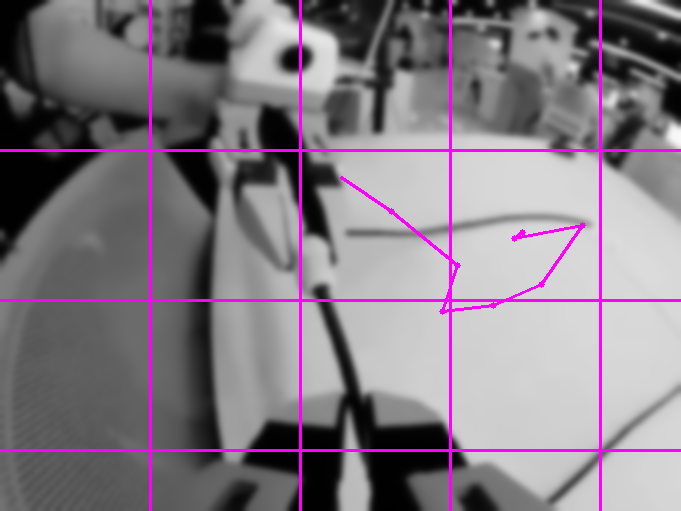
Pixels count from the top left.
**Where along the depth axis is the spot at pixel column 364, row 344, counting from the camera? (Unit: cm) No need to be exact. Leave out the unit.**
26

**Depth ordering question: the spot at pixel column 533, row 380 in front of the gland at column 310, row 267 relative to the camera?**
no

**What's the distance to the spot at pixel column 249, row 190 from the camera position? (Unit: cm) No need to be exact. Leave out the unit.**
15

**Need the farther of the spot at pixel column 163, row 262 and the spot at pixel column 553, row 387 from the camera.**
spot at pixel column 163, row 262

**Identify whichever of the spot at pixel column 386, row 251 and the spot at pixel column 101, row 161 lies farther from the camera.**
spot at pixel column 386, row 251

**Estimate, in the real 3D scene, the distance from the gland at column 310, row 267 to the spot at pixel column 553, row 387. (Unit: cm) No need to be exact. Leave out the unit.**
25

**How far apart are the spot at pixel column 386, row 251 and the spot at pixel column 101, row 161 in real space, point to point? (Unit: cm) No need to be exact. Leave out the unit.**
33

